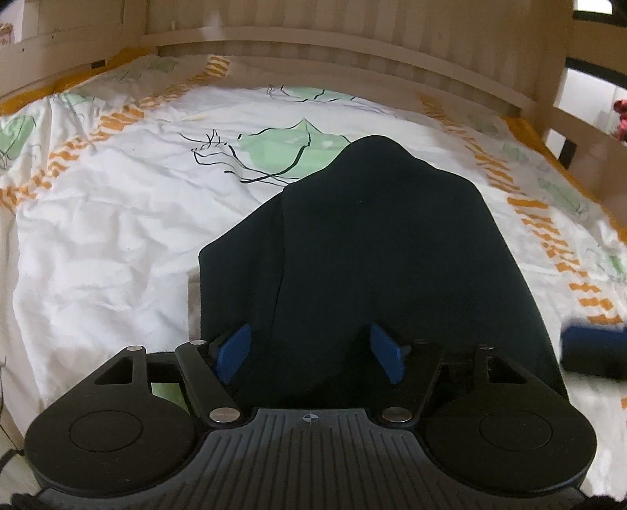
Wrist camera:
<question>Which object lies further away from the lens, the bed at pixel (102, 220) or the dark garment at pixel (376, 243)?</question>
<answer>the bed</answer>
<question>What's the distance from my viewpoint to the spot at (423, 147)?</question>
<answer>52.9 cm</answer>
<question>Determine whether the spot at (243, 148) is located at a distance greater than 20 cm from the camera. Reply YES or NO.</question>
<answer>YES</answer>
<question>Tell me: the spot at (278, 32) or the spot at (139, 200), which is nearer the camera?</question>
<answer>the spot at (139, 200)</answer>
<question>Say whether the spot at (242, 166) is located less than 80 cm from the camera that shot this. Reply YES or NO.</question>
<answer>YES</answer>
